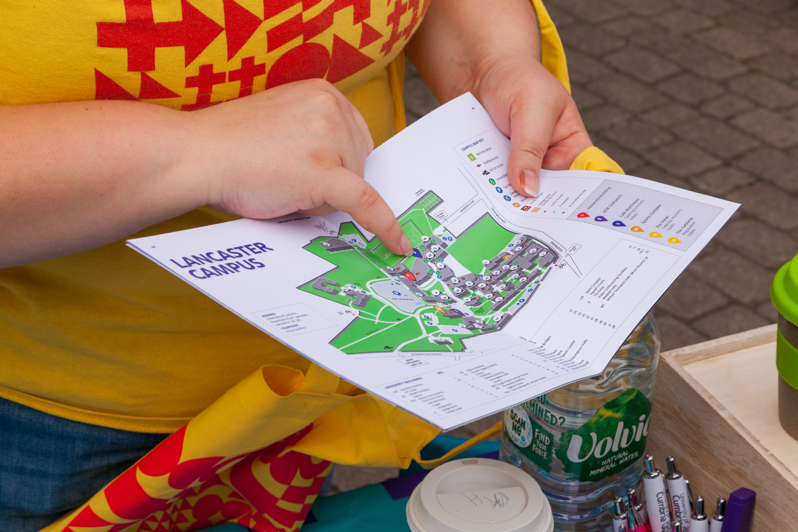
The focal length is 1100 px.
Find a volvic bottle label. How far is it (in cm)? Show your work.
Position in the image: (584, 441)
Edges: (511, 439), (646, 433)
Size in pixels = sqrt((646 - 511)^2 + (439 - 433)^2) = 135 px
Actual size: about 9.1 cm
Depth = focal length * actual size / size in pixels = 1100 * 9.1 / 135 = 74.1 cm
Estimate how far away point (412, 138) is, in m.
0.780
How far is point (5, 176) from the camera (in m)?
0.611
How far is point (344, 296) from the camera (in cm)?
65.3
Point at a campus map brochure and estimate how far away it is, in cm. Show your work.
Position in the image: (458, 276)
Edges: (132, 247), (731, 214)
Size in pixels = sqrt((731 - 132)^2 + (247 - 214)^2) = 600 px
Actual size: about 37.6 cm
Depth = focal length * actual size / size in pixels = 1100 * 37.6 / 600 = 68.9 cm
